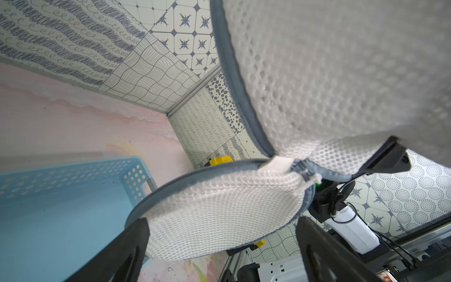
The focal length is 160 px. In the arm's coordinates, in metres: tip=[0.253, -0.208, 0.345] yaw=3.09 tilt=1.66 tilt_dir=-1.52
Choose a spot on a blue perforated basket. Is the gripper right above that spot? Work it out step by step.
Blue perforated basket: at (66, 206)
Going straight down, the gripper lands: below the image
Gap right in the image ~ -0.099 m
Gap up in the image ~ 0.175 m
Image right, in the arm's axes = (cos(yaw), sin(yaw)) = (cos(3.09), sin(3.09)) = (-0.999, 0.052)
Image up, in the arm's axes = (-sin(yaw), cos(yaw)) = (-0.052, -0.999)
Move = gap right * image right + gap up * image up = -0.099 * (-0.999, 0.052) + 0.175 * (-0.052, -0.999) = (0.090, -0.180) m
Target = tip + move = (0.253, -0.208) + (0.090, -0.180) = (0.343, -0.388) m
Distance to move = sqrt(0.090**2 + (-0.180)**2) = 0.201 m
Lined up (within 0.02 m)? 0.201 >= 0.02, so no
